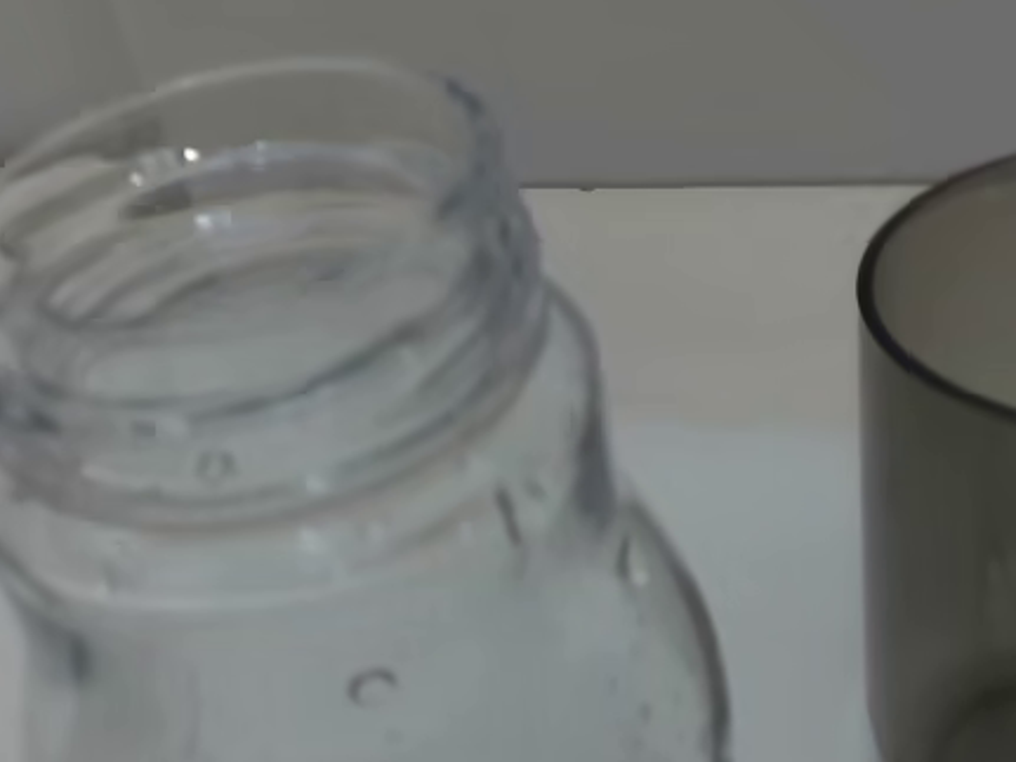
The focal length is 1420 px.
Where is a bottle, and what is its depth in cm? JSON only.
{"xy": [340, 649], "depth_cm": 29.5}
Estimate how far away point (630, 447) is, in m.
0.34
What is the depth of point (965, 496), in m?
0.19
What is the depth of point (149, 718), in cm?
29.0
